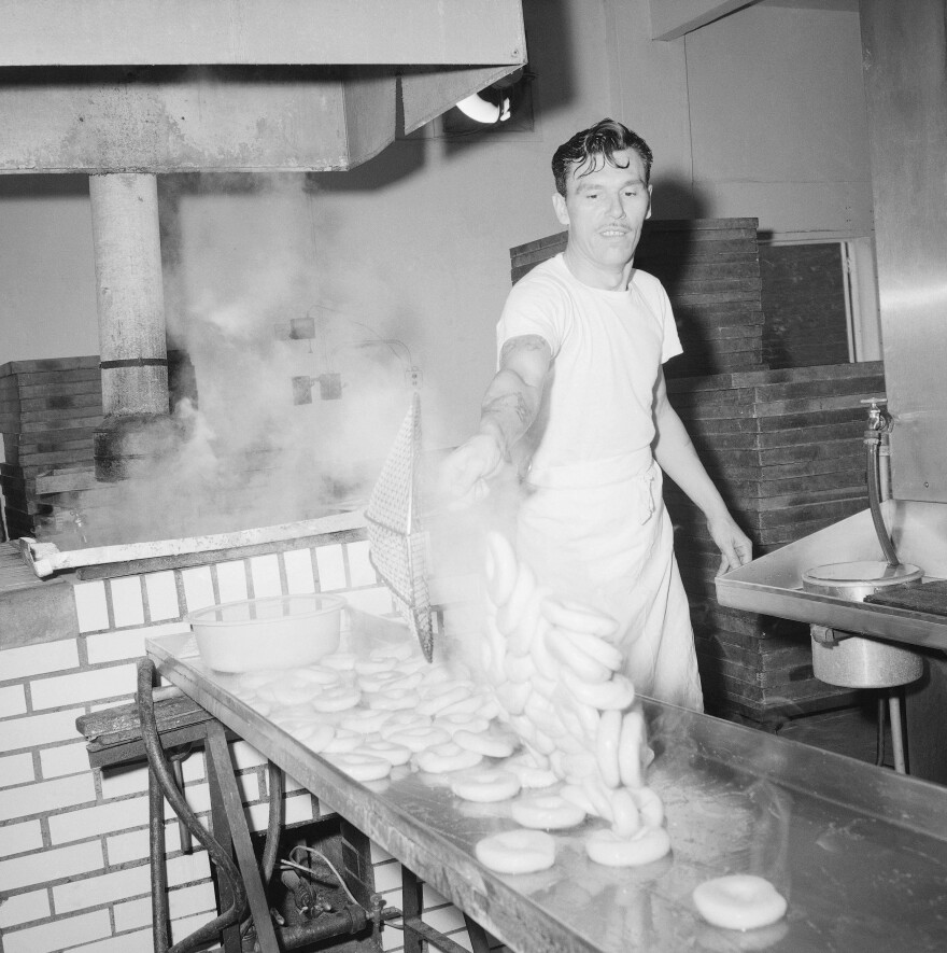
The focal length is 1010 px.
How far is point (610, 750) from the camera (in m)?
1.22
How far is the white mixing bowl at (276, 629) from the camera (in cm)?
199.3
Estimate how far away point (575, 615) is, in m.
1.30
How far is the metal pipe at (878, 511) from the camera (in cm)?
273.4
